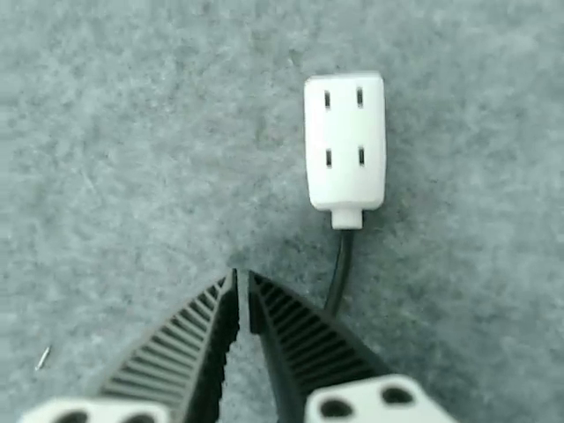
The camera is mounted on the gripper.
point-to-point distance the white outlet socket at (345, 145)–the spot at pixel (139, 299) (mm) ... 104
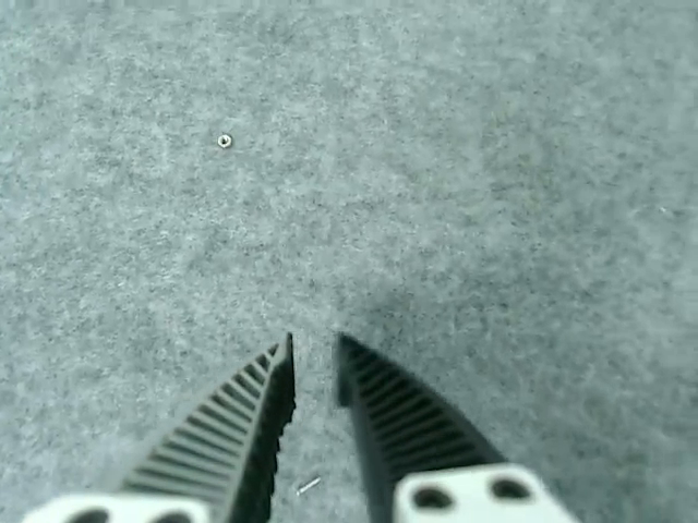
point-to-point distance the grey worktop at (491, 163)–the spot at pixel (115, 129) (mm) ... 152
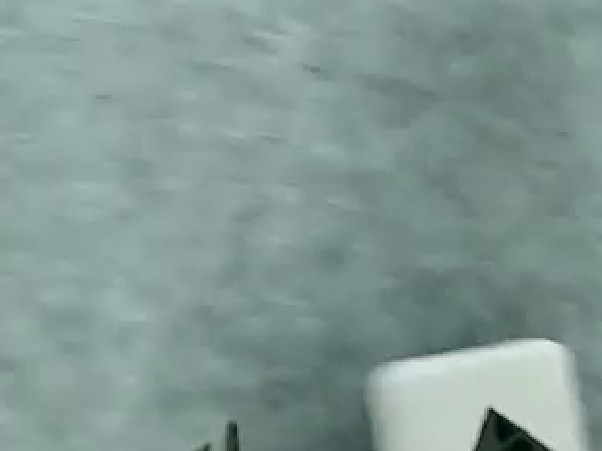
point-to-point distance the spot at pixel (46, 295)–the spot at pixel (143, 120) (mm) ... 38
